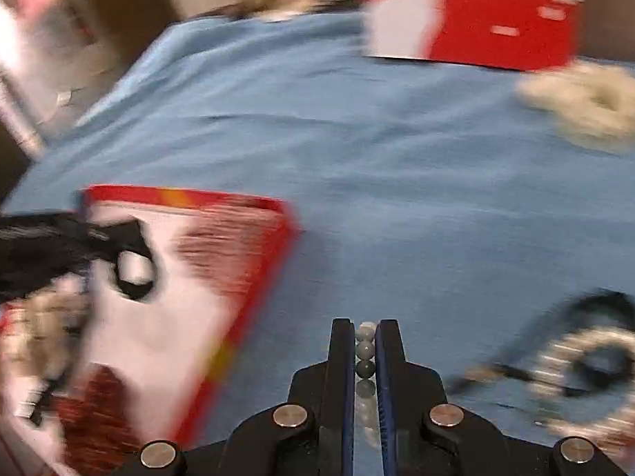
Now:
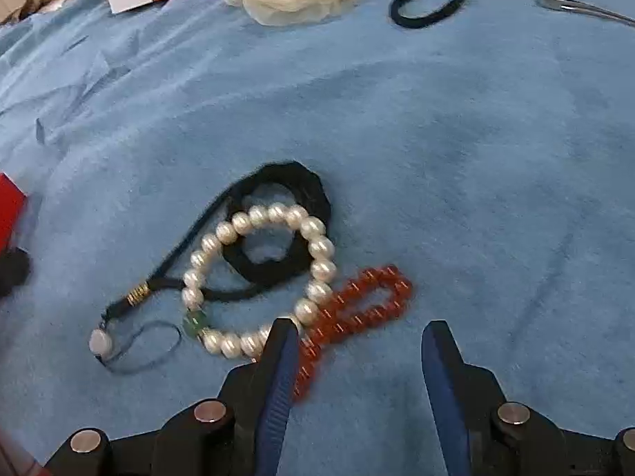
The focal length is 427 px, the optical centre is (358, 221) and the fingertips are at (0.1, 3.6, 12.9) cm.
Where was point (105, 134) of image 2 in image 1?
[403, 197]
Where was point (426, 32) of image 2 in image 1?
out of view
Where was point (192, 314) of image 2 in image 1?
[542, 403]
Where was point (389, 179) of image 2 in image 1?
out of view
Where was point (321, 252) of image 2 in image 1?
out of view
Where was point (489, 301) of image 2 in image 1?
out of view
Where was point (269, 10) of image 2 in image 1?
[574, 129]
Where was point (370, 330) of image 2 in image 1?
out of view
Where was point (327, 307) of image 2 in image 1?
out of view
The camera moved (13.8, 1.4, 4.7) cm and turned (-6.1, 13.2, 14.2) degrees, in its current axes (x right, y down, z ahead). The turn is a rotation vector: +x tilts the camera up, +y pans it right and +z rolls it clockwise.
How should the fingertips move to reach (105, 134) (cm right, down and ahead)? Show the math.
Same point in image 1: (403, 197)
Lens distortion: too large to triangulate
Depth ≈ 26.3 cm
Right of the camera ≈ -18.2 cm
Down from the camera ≈ -6.3 cm
From the fingertips = (right, down, depth) - fingertips = (-18.2, -6.3, 26.3) - (0.1, 3.6, 12.9) = (-18.3, -9.9, 13.4) cm
Would the fingertips close on that exact spot? no
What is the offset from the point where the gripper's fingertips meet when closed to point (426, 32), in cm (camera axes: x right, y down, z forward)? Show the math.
Same point in image 1: out of view, so can't triangulate
Depth ≈ 23.9 cm
Right of the camera ≈ 4.1 cm
Down from the camera ≈ -11.5 cm
From the fingertips = (right, down, depth) - fingertips = (4.1, -11.5, 23.9) - (0.1, 3.6, 12.9) = (4.0, -15.1, 11.0) cm
Would the fingertips close on that exact spot? no
